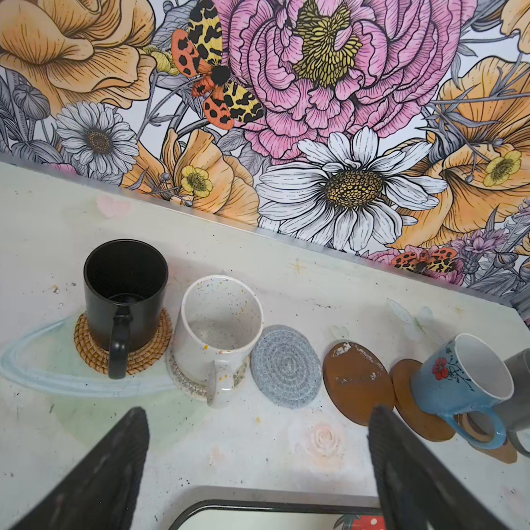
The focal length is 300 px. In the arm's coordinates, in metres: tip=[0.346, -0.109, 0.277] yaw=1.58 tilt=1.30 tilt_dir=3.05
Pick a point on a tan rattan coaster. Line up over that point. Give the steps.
Tan rattan coaster: at (145, 356)
Spot straight below the gripper: below the picture
Gap right in the picture ≈ -0.049 m
Gap up in the picture ≈ 0.148 m
Picture right, in the arm's axes = (cos(yaw), sin(yaw)) = (cos(1.58), sin(1.58)) = (-0.009, 1.000)
Picture up, in the arm's axes = (-sin(yaw), cos(yaw)) = (-1.000, -0.009)
Move = gap right × picture right + gap up × picture up = -0.049 × (-0.009, 1.000) + 0.148 × (-1.000, -0.009) = (-0.148, -0.050) m
Target = tip + move = (0.346, -0.109) + (-0.148, -0.050) = (0.198, -0.159) m
Length of the move = √((-0.148)² + (-0.050)²) = 0.156 m
Lined up already (within 0.02 m)? 0.156 ≥ 0.02, so no
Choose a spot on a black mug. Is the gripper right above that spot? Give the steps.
Black mug: at (125, 269)
Spot straight below the gripper: below the picture
Gap right in the picture ≈ -0.094 m
Gap up in the picture ≈ 0.213 m
Picture right, in the arm's axes = (cos(yaw), sin(yaw)) = (cos(1.58), sin(1.58)) = (-0.009, 1.000)
Picture up, in the arm's axes = (-sin(yaw), cos(yaw)) = (-1.000, -0.009)
Move = gap right × picture right + gap up × picture up = -0.094 × (-0.009, 1.000) + 0.213 × (-1.000, -0.009) = (-0.212, -0.096) m
Target = tip + move = (0.346, -0.109) + (-0.212, -0.096) = (0.134, -0.205) m
Length of the move = √((-0.212)² + (-0.096)²) = 0.233 m
Lined up (within 0.02 m)? 0.233 ≥ 0.02, so no
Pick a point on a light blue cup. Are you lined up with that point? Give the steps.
Light blue cup: at (461, 381)
Spot straight below the gripper: below the picture
Gap right in the picture ≈ 0.320 m
Gap up in the picture ≈ 0.129 m
Picture right, in the arm's axes = (cos(yaw), sin(yaw)) = (cos(1.58), sin(1.58)) = (-0.009, 1.000)
Picture up, in the arm's axes = (-sin(yaw), cos(yaw)) = (-1.000, -0.009)
Move = gap right × picture right + gap up × picture up = 0.320 × (-0.009, 1.000) + 0.129 × (-1.000, -0.009) = (-0.132, 0.319) m
Target = tip + move = (0.346, -0.109) + (-0.132, 0.319) = (0.214, 0.210) m
Length of the move = √((-0.132)² + 0.319²) = 0.345 m
Lined up (within 0.02 m)? 0.345 ≥ 0.02, so no
